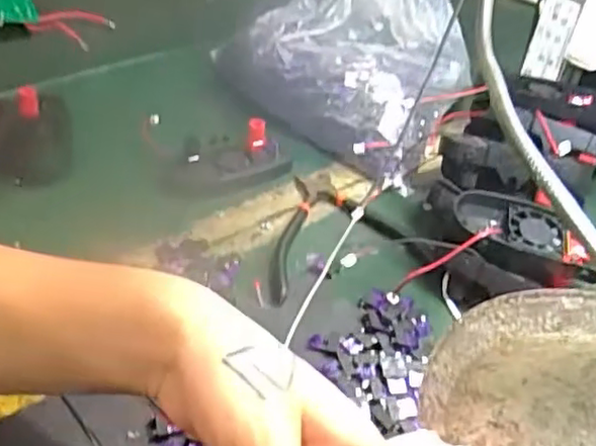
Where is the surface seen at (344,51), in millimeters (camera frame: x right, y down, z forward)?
(42, -157, 622)

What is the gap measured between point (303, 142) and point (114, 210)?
0.176m

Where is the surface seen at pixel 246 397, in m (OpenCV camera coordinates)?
(-0.021, 0.070, 0.271)

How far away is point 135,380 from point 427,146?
343mm

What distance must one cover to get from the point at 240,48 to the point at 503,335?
0.471 meters

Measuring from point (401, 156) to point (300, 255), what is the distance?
0.135 m

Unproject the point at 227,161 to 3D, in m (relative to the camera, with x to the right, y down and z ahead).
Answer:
(-0.061, -0.053, 0.582)

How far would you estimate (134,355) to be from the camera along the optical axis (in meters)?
0.306

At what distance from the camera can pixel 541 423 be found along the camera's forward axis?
1.197 feet

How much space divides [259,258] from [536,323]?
0.260 metres

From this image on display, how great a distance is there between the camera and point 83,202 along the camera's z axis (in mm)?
563

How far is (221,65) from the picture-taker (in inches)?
27.83

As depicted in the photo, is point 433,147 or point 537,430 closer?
point 537,430

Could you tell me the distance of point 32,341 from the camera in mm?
314

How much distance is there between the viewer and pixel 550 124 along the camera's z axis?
0.579m

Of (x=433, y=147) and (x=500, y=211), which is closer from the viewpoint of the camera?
(x=500, y=211)

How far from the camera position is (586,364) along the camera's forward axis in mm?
349

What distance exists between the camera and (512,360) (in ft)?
1.070

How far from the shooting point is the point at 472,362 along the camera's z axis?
31.9 centimetres

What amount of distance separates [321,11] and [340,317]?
12.19 inches

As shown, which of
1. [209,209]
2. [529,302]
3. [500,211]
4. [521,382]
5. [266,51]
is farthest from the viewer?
[266,51]

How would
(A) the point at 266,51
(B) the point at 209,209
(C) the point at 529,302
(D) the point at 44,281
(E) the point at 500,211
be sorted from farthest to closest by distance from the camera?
(A) the point at 266,51 → (B) the point at 209,209 → (E) the point at 500,211 → (D) the point at 44,281 → (C) the point at 529,302

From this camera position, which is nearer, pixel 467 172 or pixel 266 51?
pixel 467 172
